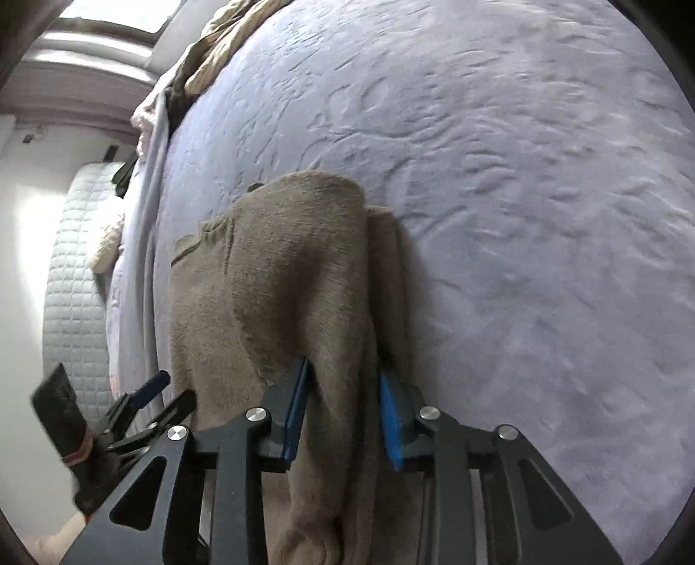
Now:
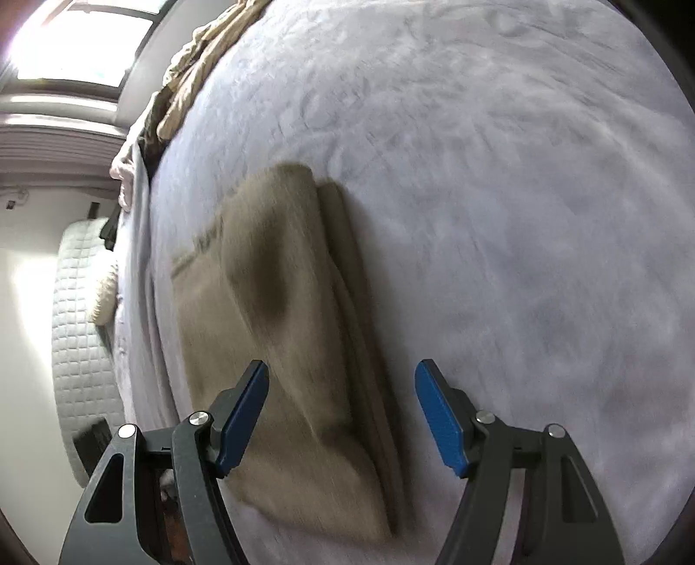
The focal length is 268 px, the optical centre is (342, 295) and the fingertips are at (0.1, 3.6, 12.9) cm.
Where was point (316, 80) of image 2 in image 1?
[386, 66]
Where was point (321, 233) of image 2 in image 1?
[364, 267]
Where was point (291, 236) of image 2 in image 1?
[326, 264]
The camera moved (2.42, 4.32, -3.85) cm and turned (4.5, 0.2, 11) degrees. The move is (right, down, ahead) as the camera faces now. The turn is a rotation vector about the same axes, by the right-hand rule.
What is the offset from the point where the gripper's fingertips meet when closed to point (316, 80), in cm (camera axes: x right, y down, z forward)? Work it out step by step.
Match in image 1: (386, 66)
Lens distortion: too large to triangulate
Depth by eye: about 18.5 cm
Right of the camera: about -2.4 cm
Down from the camera: about -19.6 cm
From the fingertips = (right, down, depth) - fingertips = (-2.4, -19.6, 18.5) - (0.1, 3.6, 12.9) = (-2.5, -23.2, 5.6) cm
Would the fingertips close on that exact spot? no
